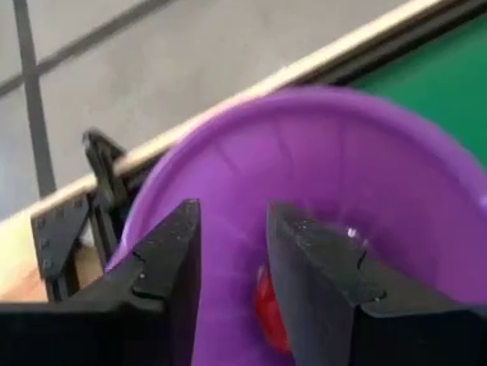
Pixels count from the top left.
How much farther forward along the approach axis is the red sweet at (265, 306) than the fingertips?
About 4.6 in

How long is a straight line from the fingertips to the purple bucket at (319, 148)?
About 5.1 in

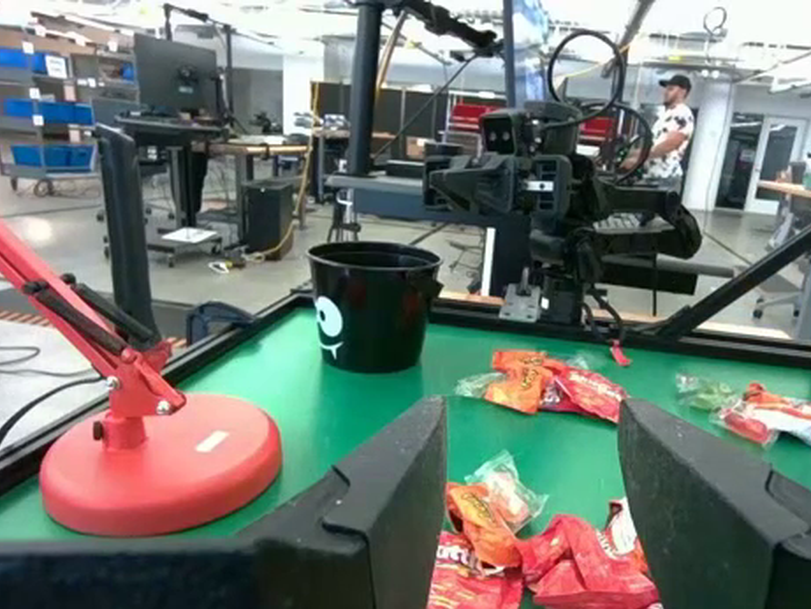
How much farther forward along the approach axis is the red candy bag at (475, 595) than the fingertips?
About 5.7 in

